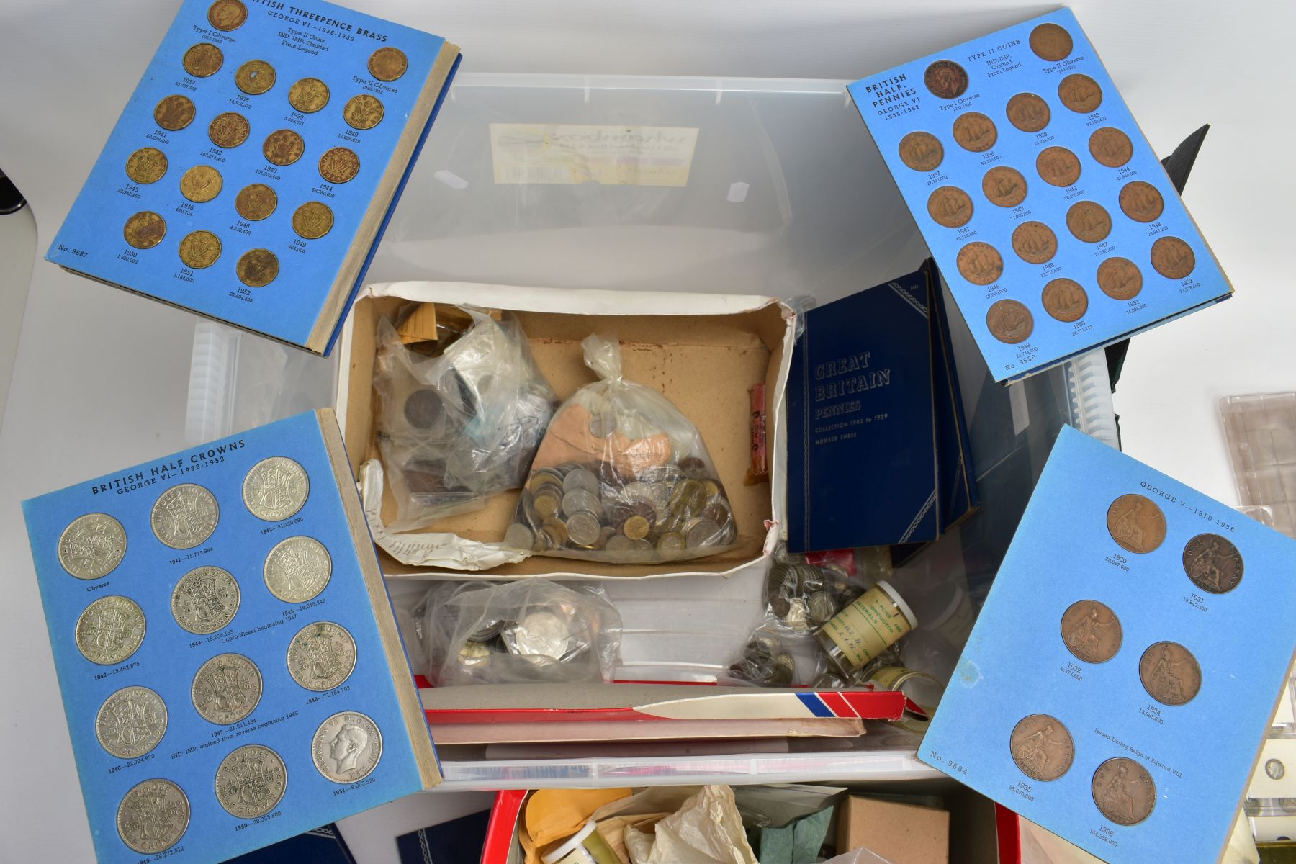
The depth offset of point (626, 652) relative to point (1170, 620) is 20.7 cm.
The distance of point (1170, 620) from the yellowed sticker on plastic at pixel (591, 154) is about 43.9 cm.
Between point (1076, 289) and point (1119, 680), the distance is 20.2 cm.
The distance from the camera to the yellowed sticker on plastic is 65.5 cm.
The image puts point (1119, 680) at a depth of 48.4 cm.
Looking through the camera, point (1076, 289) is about 52.4 cm away.
